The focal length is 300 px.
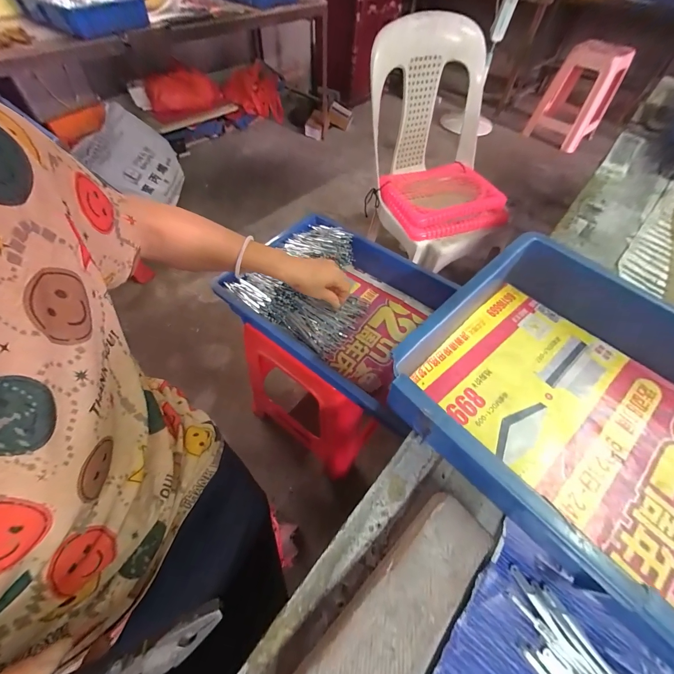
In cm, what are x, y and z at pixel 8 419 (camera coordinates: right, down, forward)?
(-20.3, 5.1, 18.7)

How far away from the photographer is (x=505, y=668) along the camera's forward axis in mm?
215

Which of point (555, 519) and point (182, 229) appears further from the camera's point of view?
point (182, 229)

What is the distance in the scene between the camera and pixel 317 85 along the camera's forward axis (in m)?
2.276

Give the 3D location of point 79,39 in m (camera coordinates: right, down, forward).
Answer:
(-0.918, -1.062, 1.081)

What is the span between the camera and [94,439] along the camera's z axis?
23.0 cm

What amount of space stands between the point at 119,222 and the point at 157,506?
28.2cm

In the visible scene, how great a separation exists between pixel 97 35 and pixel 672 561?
1.936 meters

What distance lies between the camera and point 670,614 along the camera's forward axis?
0.177 meters

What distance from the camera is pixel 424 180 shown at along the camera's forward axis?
1.045 metres

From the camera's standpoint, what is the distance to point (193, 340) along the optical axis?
1.101 m

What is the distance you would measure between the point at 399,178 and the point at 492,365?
848 millimetres

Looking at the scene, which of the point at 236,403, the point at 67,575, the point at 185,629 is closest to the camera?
the point at 185,629

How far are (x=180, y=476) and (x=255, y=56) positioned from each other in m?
2.701

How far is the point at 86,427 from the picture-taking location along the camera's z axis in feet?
0.732

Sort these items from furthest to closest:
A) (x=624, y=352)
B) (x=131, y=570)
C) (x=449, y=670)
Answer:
(x=624, y=352) → (x=131, y=570) → (x=449, y=670)

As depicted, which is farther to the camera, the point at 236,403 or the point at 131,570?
the point at 236,403

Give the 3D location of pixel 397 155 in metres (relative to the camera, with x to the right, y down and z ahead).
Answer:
(0.208, -0.621, 1.036)

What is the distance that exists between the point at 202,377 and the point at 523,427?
3.136 feet

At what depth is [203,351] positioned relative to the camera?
3.546 ft

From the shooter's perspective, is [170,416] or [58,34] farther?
[58,34]

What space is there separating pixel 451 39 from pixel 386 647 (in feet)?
4.312

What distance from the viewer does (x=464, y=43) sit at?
887mm
